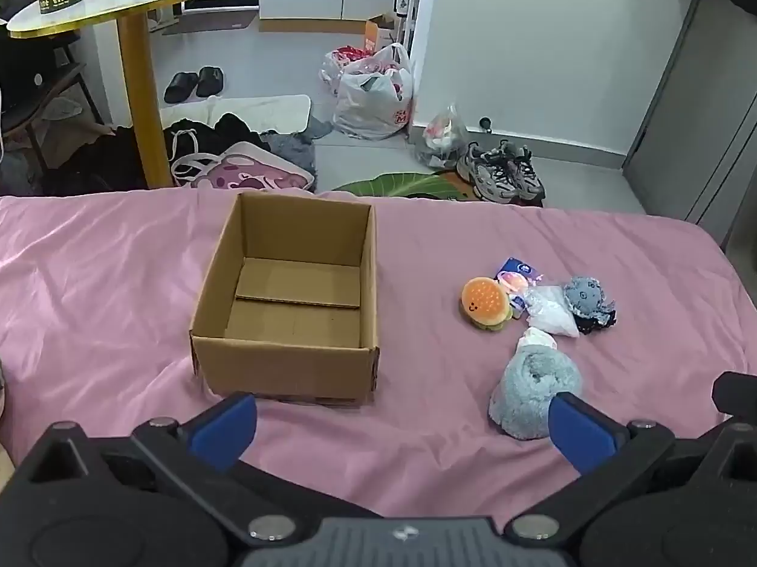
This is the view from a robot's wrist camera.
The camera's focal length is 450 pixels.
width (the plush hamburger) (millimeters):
64
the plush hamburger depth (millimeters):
503
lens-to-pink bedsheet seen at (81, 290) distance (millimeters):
466
